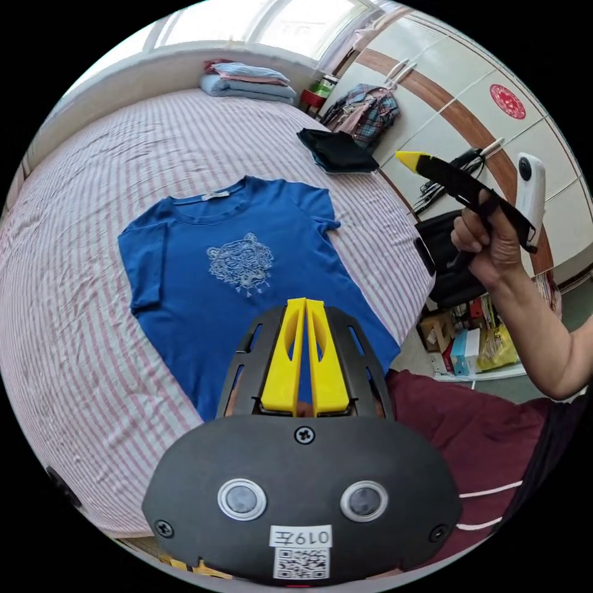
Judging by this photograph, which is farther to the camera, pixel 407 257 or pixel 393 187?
pixel 393 187

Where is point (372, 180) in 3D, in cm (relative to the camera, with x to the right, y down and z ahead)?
(75.3, -122.7, 143.7)

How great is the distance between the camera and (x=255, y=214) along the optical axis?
32.53 inches

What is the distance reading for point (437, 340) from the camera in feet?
8.820

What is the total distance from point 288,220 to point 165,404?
3.371ft

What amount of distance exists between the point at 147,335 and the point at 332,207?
122.5cm

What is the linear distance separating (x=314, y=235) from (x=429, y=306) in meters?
3.393

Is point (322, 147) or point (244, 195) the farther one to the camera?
point (322, 147)

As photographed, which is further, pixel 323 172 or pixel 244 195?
pixel 323 172

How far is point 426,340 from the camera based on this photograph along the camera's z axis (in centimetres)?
290.1

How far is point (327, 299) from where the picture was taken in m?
0.850

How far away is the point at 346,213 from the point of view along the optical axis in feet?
3.667

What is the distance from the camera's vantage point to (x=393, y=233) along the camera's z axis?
1.267m

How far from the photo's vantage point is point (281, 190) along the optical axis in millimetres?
935

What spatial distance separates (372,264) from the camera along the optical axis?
107.4cm

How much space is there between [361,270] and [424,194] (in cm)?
249.6

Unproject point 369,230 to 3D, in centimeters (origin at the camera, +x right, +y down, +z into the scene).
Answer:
(51.8, -51.5, 115.9)

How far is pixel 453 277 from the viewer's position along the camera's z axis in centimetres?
205.4

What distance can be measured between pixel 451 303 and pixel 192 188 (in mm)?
3469

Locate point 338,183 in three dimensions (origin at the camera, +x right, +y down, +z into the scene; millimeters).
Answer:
(323, -950, 1207)

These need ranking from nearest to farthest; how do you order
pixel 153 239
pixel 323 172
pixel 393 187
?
pixel 153 239 → pixel 323 172 → pixel 393 187

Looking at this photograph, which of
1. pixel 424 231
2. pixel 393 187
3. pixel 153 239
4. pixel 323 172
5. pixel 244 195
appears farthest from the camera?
pixel 393 187

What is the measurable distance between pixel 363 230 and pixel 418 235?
89.5 cm
